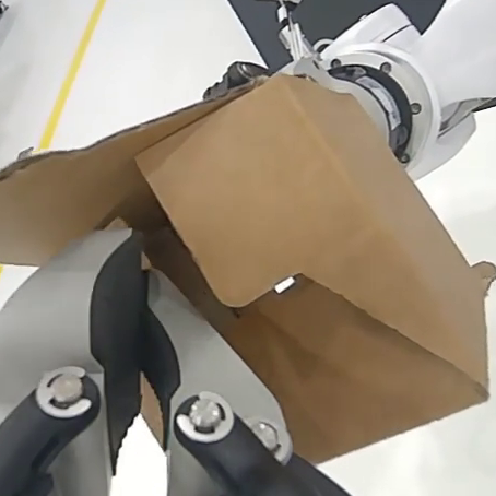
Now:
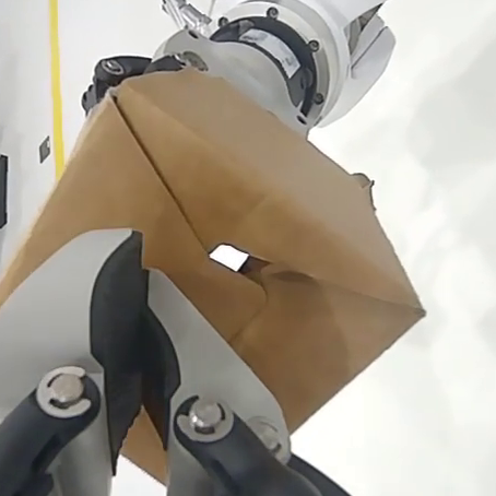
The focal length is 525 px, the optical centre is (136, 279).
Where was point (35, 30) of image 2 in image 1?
[60, 49]
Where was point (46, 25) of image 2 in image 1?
[72, 50]
